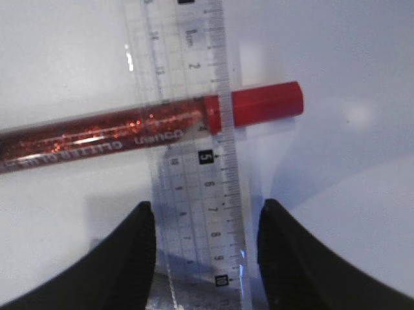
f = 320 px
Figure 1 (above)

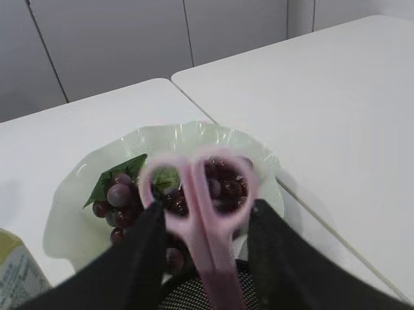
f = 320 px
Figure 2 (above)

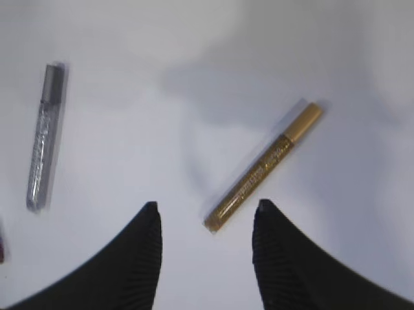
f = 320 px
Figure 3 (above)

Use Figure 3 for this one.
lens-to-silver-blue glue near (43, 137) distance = 279 millimetres.
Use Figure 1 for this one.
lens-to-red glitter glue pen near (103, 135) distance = 106 millimetres.
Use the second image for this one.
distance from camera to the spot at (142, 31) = 971 millimetres.
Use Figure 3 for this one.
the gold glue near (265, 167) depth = 248 millimetres.
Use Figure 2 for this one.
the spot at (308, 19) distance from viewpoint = 1166 millimetres.
